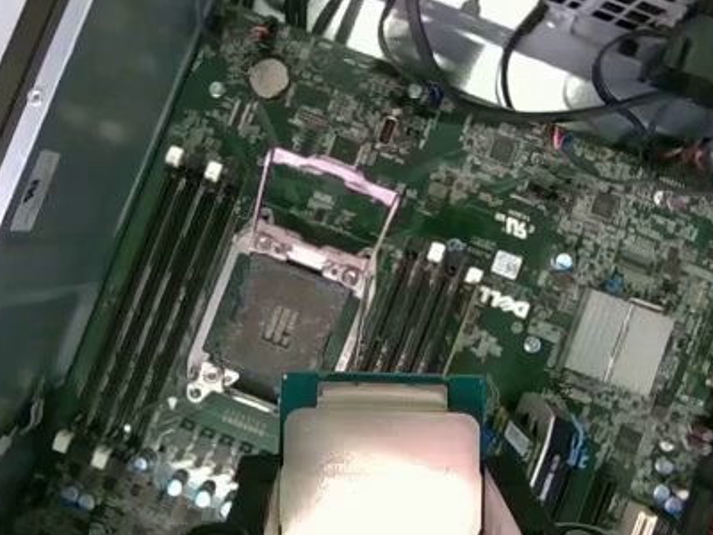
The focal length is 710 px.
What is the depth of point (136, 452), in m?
0.349
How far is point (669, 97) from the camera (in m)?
0.341
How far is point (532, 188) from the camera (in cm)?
35.3
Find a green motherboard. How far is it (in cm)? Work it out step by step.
Position in the image: (535, 270)
Edges: (113, 268), (692, 484)
Apparent size = sqrt((692 - 113)^2 + (484 - 268)^2) = 618 px
True size: about 30.7 cm
Depth = focal length * true size / apparent size = 710 * 30.7 / 618 = 35.3 cm
